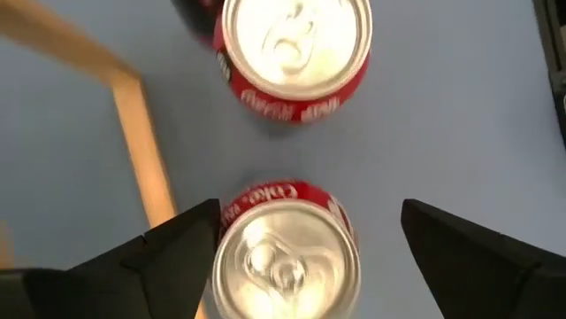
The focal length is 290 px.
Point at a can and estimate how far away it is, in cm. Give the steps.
Position in the image: (294, 43)
Edge pixels: (218, 62), (368, 62)
Size in pixels = 368 − 218 = 150 px
True size ≈ 5.8 cm
Depth = focal length × true size / size in pixels = 290 × 5.8 / 150 = 11.2 cm
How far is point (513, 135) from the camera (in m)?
0.237
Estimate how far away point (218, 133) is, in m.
0.221
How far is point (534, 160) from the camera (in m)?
0.239
